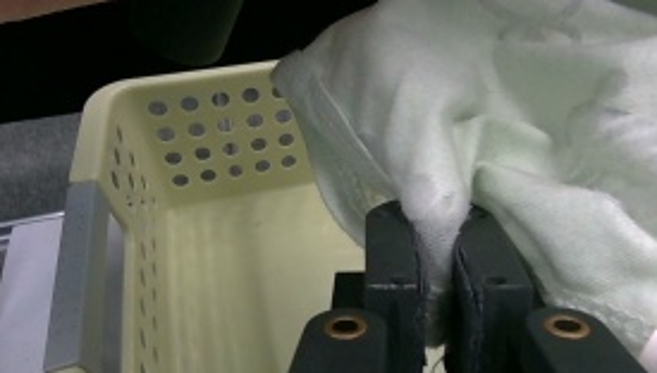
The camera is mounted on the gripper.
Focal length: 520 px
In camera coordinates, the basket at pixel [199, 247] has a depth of 11 in.
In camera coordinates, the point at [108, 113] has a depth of 9 in.
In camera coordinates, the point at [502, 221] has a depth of 4 in.
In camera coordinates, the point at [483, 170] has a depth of 4 in.
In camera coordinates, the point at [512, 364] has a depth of 3 in.
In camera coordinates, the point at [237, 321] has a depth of 10 in.
